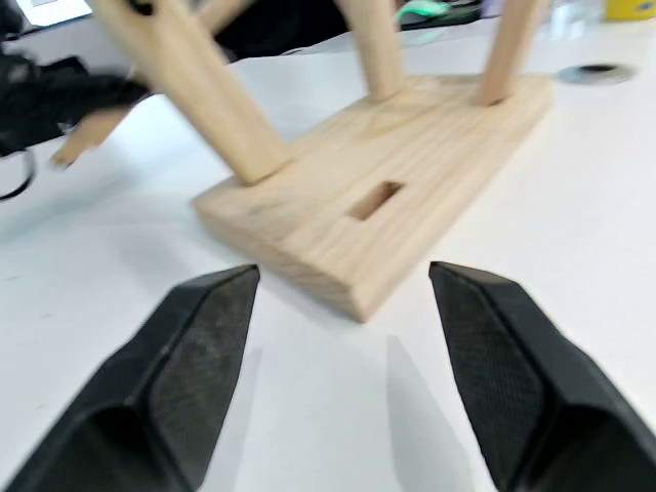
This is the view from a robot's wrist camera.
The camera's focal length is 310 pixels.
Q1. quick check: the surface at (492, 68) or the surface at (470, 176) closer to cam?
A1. the surface at (470, 176)

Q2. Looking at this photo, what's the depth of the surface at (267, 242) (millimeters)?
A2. 158 millimeters

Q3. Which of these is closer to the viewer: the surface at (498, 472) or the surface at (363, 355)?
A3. the surface at (498, 472)

